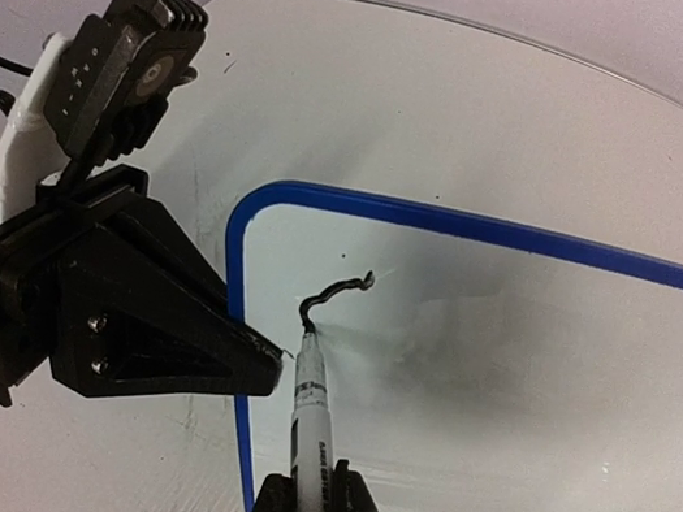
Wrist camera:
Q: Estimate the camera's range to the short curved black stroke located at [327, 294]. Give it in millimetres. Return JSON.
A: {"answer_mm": 134}
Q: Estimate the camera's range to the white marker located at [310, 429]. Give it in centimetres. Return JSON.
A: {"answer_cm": 9.9}
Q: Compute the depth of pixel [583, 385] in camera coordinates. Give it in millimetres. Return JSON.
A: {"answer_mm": 121}
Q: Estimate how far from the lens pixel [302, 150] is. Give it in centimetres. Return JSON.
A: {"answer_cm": 39.8}
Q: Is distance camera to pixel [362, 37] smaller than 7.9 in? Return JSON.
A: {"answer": false}
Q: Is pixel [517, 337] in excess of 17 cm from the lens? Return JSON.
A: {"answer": false}
